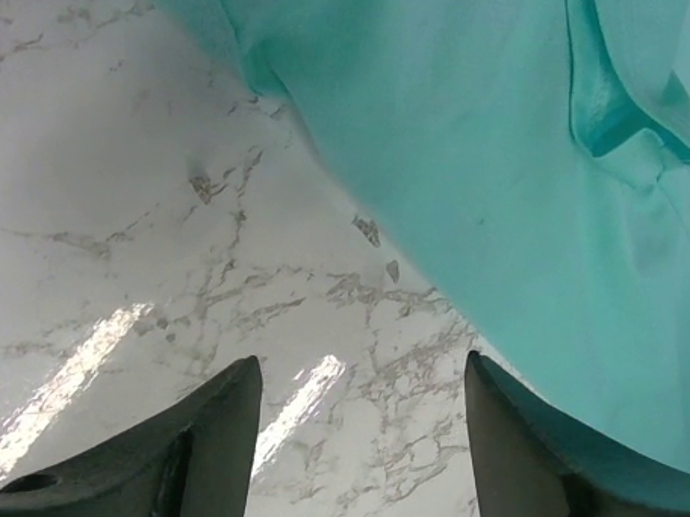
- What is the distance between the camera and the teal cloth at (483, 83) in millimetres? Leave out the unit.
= 219
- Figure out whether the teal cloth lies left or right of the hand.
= right
